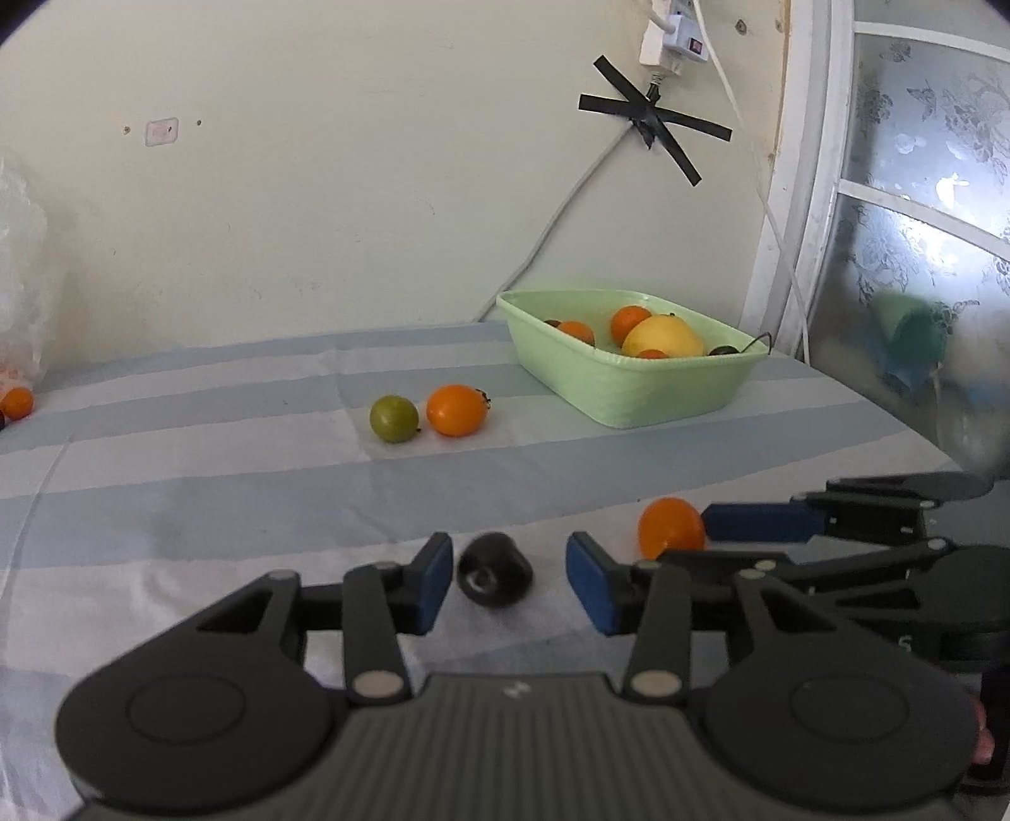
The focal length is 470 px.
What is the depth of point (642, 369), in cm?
25.6
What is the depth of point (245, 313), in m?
0.392
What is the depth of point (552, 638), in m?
0.160
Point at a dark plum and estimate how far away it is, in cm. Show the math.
Location: (497, 569)
Opposite edges: (463, 593), (521, 552)
Apparent size = √((521 − 463)² + (593 − 552)²) = 71 px
Actual size ≈ 2.6 cm
Depth = focal length × actual size / apparent size = 470 × 2.6 / 71 = 17.2 cm
